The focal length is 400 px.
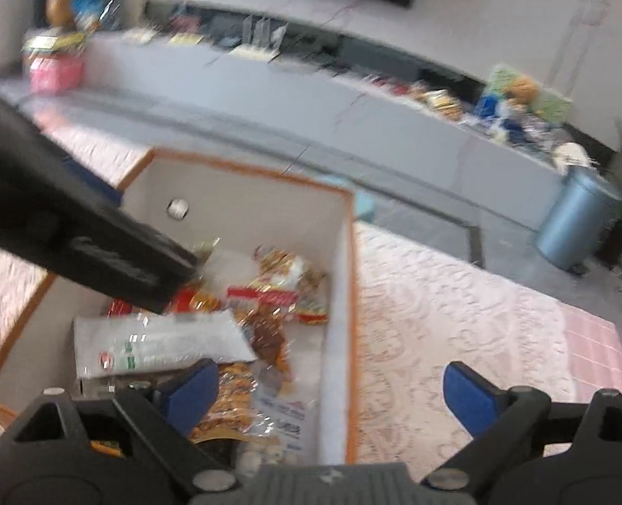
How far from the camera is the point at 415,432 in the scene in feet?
1.075

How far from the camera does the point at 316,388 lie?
0.340 meters

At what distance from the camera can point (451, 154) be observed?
160.1 cm

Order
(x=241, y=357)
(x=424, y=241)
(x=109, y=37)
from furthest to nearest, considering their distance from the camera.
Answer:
(x=109, y=37), (x=424, y=241), (x=241, y=357)

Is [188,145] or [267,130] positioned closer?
[188,145]

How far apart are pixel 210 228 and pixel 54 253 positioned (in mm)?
359

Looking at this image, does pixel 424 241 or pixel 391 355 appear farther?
pixel 424 241

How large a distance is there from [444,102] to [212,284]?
1559 millimetres

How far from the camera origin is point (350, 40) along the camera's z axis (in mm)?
1724

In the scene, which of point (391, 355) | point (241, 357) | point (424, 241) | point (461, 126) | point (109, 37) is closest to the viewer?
point (241, 357)

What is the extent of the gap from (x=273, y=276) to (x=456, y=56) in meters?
1.682

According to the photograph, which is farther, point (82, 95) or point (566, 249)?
point (82, 95)

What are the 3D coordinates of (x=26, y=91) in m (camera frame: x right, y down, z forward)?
(-1.725, -0.989, 1.793)

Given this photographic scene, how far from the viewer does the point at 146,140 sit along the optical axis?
4.981 ft

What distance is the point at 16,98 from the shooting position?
1703mm

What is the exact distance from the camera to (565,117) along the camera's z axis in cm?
153.2

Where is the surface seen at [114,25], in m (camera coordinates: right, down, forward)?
(-1.106, -1.267, 1.749)

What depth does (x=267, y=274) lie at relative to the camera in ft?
1.244

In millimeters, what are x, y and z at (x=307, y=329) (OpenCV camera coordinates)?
(-3, 76, 389)

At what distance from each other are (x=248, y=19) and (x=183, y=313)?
1867mm

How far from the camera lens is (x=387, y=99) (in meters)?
1.569

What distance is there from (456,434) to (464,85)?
5.774ft

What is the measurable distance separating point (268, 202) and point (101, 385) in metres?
0.242
